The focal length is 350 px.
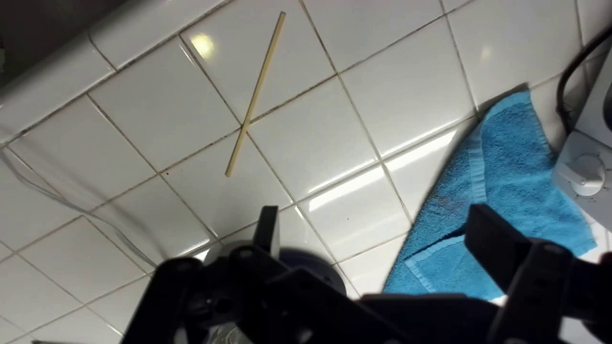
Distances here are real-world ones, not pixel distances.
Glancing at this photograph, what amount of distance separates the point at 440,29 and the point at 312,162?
182mm

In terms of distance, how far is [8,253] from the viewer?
43.9 centimetres

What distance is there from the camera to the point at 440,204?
410mm

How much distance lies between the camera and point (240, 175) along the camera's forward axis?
1.304 feet

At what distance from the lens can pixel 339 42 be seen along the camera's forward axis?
332mm

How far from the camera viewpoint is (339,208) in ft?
1.394

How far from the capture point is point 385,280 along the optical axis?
0.488m

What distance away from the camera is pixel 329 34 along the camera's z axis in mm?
327

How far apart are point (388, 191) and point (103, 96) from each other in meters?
0.321

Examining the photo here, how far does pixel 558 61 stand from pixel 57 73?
0.486 meters

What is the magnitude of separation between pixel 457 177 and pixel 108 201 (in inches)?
15.72

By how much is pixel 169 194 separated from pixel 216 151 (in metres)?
0.081

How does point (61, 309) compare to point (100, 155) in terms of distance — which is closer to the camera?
point (100, 155)

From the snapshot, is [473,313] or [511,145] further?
[511,145]

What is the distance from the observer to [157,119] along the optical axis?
36.2 cm

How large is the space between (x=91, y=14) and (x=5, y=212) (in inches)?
10.12

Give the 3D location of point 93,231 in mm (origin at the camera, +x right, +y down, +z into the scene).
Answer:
(-261, 69, 427)

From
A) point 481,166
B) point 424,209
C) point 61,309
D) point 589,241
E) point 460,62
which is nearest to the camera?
point 460,62

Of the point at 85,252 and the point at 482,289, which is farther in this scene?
the point at 482,289

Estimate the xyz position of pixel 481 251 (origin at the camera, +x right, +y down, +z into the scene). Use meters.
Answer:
(0.073, 0.033, 0.148)

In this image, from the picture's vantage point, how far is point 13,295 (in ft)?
1.556

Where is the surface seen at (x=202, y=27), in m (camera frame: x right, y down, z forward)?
(-0.096, -0.134, 0.320)

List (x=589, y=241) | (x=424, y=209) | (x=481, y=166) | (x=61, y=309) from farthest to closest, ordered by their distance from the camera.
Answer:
(x=61, y=309), (x=589, y=241), (x=424, y=209), (x=481, y=166)
